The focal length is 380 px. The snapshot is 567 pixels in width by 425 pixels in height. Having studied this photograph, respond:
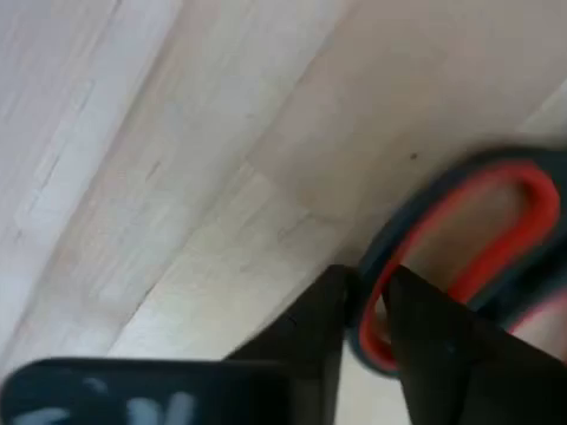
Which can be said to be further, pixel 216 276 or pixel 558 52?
pixel 216 276

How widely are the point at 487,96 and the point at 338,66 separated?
0.113 ft

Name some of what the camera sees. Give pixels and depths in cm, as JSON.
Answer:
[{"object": "red-handled scissors", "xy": [493, 266], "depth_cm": 8.6}]

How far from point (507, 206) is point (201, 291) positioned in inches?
3.32

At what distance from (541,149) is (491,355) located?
49 mm

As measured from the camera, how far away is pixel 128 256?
0.113 m

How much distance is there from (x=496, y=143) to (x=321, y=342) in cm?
6.0

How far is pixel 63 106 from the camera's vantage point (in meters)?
0.101

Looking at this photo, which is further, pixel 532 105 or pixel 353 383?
pixel 353 383

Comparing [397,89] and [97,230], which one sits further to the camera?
[97,230]

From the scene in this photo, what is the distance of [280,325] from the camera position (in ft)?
0.228

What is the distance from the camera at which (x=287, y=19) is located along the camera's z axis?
0.085 metres

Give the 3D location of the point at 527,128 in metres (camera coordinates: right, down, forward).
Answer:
(0.056, -0.019, 0.083)

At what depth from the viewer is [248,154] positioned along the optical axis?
3.81 inches

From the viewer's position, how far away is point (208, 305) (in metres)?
0.114

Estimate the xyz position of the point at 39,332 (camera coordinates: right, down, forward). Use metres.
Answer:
(-0.077, 0.038, 0.128)

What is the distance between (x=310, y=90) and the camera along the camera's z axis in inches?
3.51

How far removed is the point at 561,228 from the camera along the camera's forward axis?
0.082m
